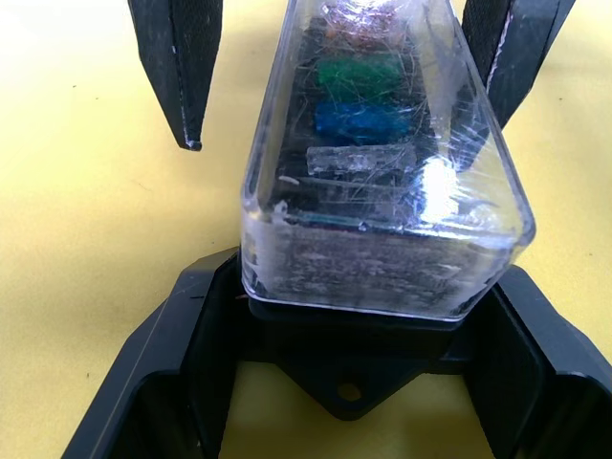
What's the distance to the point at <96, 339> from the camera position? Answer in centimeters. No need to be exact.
9
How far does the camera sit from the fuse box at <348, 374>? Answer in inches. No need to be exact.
3
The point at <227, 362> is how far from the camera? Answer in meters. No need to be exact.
0.07
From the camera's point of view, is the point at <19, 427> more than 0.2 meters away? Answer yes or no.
No.
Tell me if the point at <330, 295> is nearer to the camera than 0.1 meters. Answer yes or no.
Yes.
